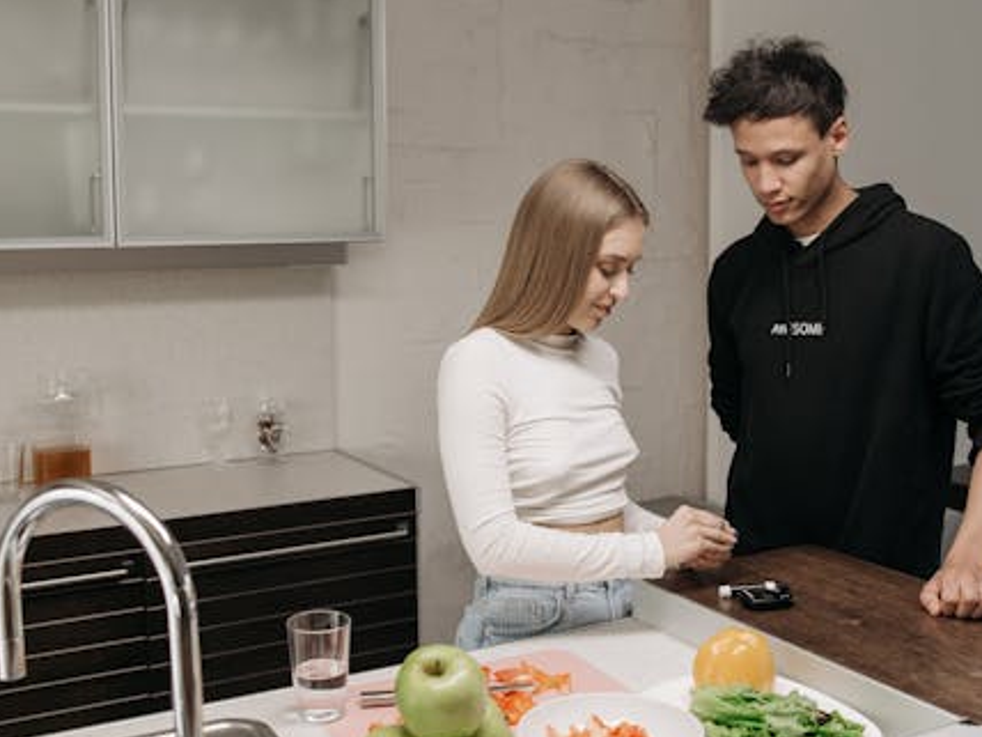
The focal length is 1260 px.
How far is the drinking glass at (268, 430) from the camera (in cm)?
331.1
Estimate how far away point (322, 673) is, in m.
1.472
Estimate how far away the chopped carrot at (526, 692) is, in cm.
155.6
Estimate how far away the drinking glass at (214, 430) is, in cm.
327.1
